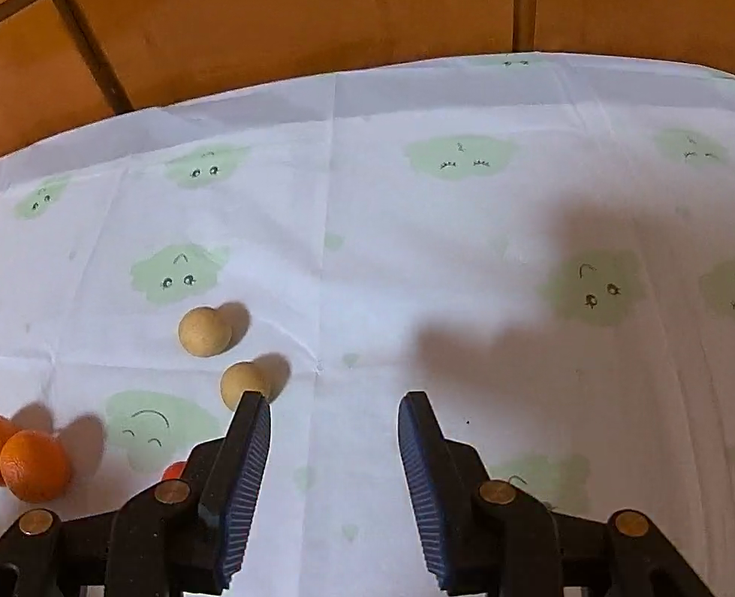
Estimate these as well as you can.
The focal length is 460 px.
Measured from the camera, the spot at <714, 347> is 19 cm away.
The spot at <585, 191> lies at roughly 26 cm from the camera.
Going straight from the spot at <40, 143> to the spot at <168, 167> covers 22 cm.
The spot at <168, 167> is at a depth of 31 cm.
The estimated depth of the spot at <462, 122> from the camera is 30 cm.
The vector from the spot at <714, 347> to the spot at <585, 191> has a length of 12 cm.
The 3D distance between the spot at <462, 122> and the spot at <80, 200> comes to 30 cm.
